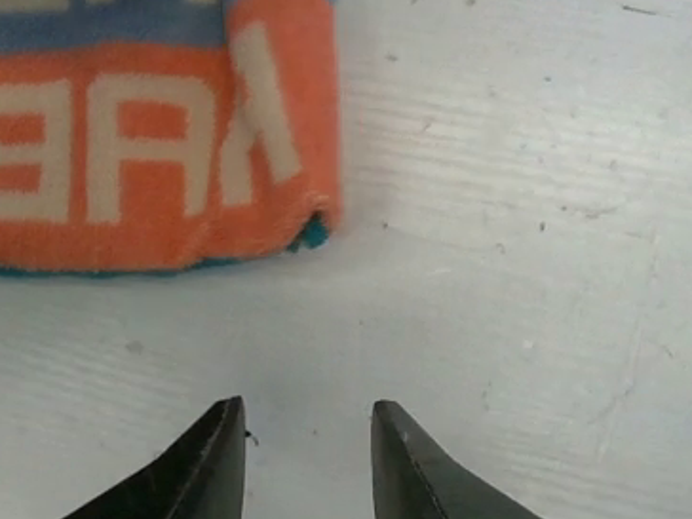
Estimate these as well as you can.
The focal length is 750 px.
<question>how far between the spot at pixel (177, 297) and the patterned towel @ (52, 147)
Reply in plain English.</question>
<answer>Roughly 5.6 centimetres in a straight line.</answer>
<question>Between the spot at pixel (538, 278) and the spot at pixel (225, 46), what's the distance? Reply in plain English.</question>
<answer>roughly 11.2 centimetres</answer>
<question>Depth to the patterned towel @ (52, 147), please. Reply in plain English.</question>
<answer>21.0 centimetres, roughly.</answer>
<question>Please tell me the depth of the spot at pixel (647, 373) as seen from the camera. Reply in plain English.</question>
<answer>Roughly 22.3 centimetres.</answer>
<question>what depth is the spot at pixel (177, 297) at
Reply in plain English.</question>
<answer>Roughly 22.8 centimetres.</answer>
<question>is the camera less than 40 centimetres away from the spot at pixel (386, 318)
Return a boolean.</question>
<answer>True</answer>
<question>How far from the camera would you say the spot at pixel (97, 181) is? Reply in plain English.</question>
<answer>20.9 centimetres from the camera.</answer>
